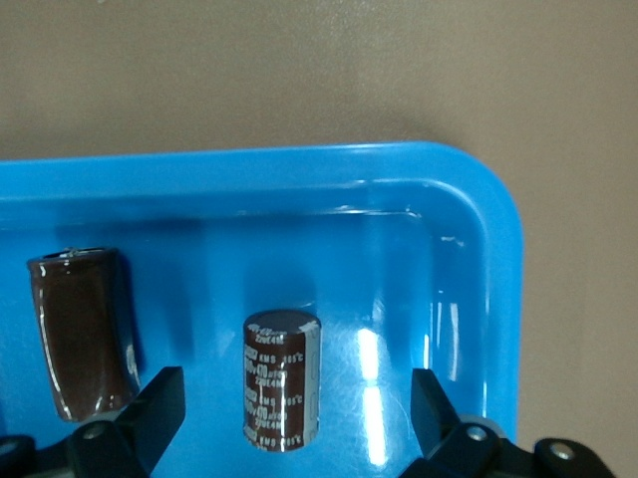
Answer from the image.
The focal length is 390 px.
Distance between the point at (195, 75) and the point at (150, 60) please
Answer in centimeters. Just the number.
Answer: 1.9
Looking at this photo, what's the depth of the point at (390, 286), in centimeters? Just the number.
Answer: 16.3
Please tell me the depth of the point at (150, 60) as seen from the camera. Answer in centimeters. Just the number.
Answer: 15.2
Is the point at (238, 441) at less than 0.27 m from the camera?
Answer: yes
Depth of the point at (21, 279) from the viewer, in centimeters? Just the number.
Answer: 16.3
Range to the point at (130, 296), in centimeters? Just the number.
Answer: 16.4
